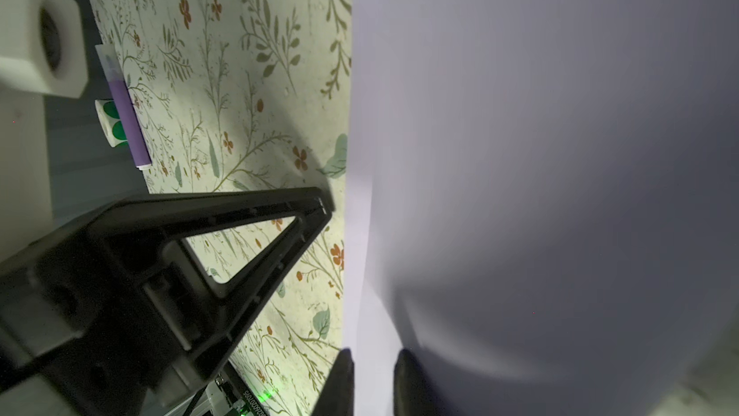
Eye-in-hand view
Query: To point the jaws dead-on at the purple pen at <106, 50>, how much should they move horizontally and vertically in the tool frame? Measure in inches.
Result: 11.9 in left / 2.9 in up.
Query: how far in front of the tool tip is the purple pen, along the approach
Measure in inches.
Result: Roughly 11.7 in.
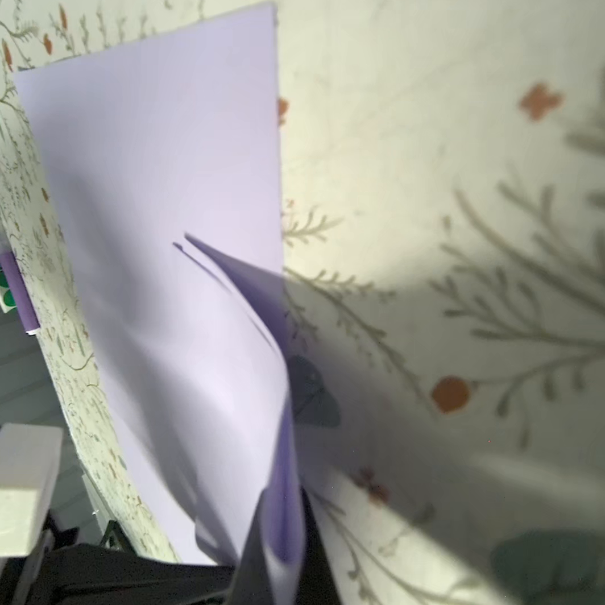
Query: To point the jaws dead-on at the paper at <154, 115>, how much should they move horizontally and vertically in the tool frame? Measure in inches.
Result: 1.6 in left / 3.2 in up.
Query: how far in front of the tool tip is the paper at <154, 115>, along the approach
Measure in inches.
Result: Roughly 2.3 in.
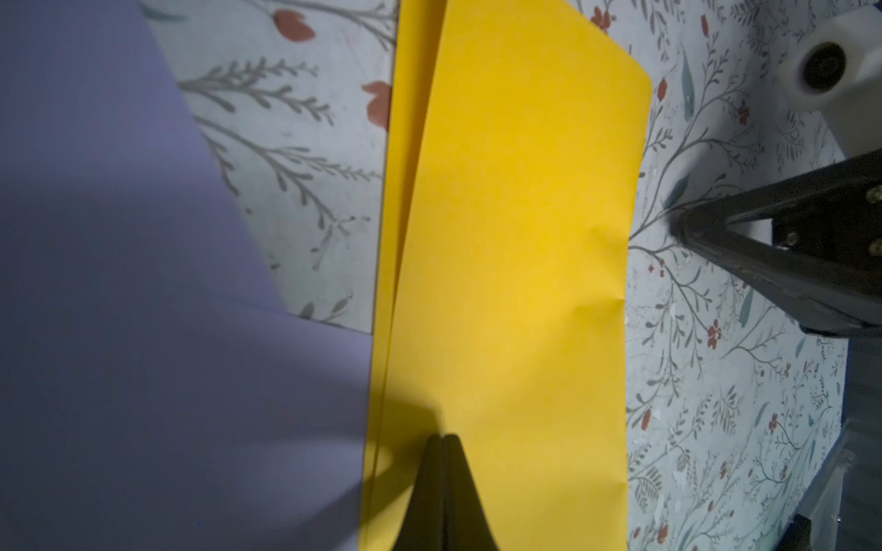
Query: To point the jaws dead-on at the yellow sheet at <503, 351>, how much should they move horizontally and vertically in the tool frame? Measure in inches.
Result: 0.9 in right / 0.7 in up.
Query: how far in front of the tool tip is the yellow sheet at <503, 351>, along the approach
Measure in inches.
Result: Roughly 0.8 in.
